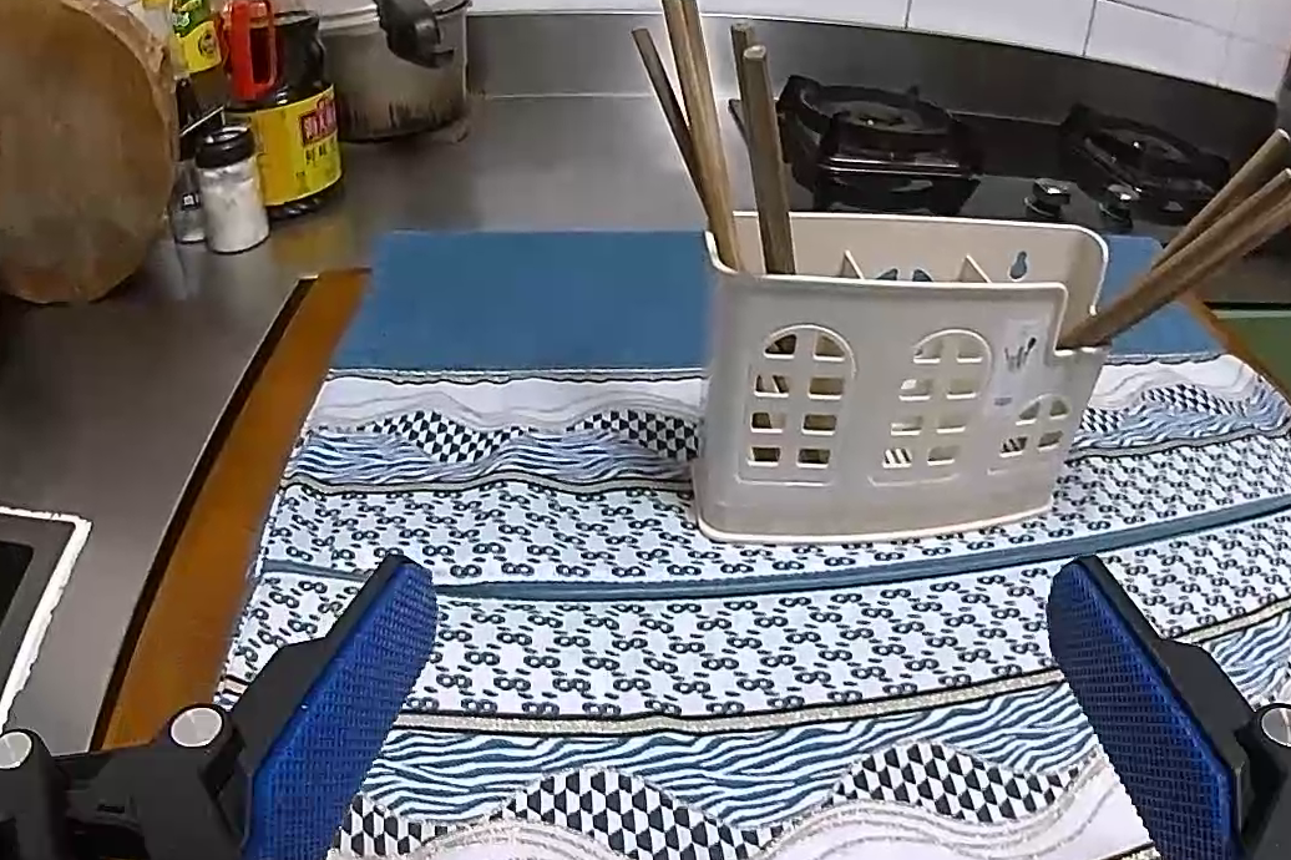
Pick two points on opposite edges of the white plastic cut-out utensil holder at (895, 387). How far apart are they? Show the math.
Actual size ≈ 15.4 cm
Edges: (895, 536), (905, 216)
Size in the image = √((905 - 895)² + (536 - 216)²) = 320 px
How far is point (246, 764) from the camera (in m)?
0.06
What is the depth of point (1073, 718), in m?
0.29
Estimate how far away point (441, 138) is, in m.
0.83
